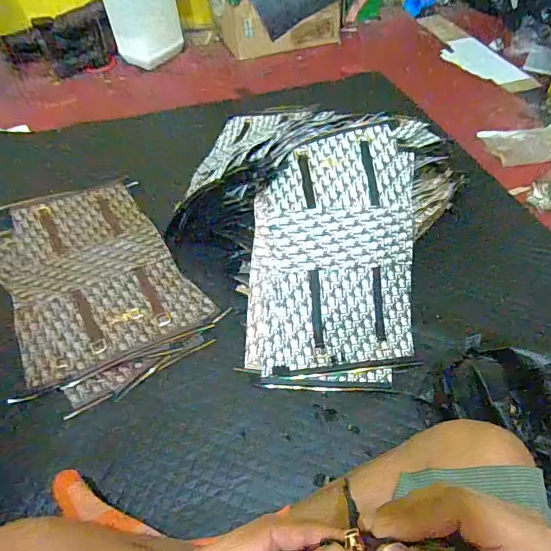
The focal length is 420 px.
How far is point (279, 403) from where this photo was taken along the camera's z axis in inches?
25.94

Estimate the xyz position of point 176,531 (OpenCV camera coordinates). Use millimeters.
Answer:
(-127, 333, 538)

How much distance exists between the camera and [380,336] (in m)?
0.70

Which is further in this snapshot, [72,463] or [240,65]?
[240,65]

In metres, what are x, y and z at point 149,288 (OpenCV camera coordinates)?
(-0.220, 0.028, 0.798)

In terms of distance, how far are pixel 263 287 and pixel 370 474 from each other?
0.34 m

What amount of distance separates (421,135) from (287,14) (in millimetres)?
999

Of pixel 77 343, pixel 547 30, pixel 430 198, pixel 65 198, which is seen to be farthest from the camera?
pixel 547 30

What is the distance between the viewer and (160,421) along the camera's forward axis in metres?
0.65

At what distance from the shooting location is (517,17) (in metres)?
1.72

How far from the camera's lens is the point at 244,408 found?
65.4cm

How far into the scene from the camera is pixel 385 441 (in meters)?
0.61

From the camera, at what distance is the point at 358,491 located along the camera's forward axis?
0.42 m

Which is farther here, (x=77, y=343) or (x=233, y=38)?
(x=233, y=38)

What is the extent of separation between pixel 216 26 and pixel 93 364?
1.30 meters

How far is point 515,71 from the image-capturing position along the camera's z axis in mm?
1416

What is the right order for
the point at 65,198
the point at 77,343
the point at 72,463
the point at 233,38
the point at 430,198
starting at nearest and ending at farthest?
the point at 72,463, the point at 77,343, the point at 430,198, the point at 65,198, the point at 233,38

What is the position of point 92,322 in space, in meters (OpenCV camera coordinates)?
(-0.300, 0.084, 0.749)

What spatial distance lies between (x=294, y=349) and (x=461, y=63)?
4.423ft

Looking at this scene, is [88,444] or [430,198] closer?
[88,444]

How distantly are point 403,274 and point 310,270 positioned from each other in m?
0.17

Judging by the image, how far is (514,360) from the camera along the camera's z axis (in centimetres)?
61.8

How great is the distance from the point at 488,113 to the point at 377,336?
1.12 m
